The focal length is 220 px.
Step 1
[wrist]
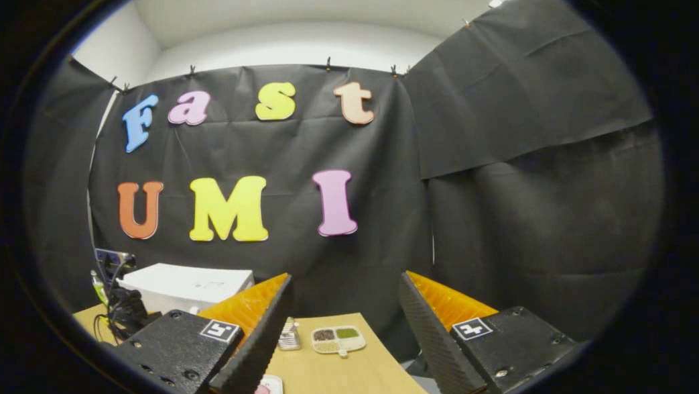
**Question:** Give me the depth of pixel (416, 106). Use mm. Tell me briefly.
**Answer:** I'd say 1011 mm.

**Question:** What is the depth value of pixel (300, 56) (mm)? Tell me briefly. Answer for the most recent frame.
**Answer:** Around 974 mm.

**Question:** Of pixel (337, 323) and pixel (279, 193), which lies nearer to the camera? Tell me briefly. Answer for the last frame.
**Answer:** Pretty sure it's pixel (337, 323).

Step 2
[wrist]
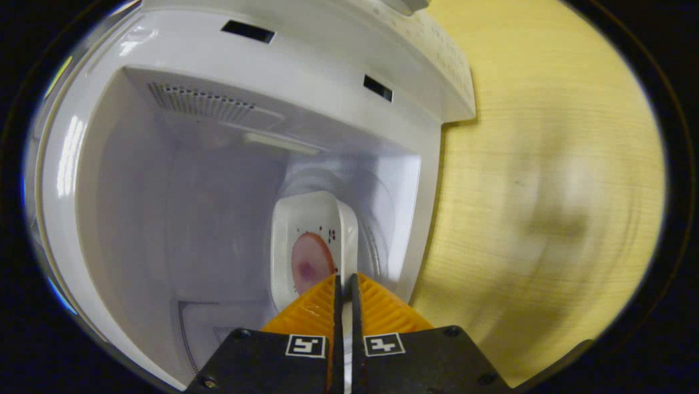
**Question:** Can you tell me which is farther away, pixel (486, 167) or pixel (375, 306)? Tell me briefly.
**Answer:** Pixel (486, 167), I'd say.

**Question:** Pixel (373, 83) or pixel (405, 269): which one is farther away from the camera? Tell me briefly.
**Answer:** That would be pixel (405, 269).

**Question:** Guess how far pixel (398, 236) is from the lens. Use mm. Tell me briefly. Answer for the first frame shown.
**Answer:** About 952 mm from the camera.

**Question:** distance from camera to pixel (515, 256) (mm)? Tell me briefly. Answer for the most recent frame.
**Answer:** Close to 123 mm.

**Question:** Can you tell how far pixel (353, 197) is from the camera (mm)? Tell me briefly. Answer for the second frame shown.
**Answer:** 197 mm or so.

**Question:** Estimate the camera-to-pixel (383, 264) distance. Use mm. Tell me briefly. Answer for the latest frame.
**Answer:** Roughly 165 mm.

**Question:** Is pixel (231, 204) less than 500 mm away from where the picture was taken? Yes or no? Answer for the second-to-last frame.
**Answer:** No.

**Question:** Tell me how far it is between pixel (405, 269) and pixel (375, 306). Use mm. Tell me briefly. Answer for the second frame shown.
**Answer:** I'd say 63 mm.

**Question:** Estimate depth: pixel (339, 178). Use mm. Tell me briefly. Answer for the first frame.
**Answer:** Depth: 909 mm.

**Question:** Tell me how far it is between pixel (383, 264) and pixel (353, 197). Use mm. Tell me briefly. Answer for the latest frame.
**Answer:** 74 mm

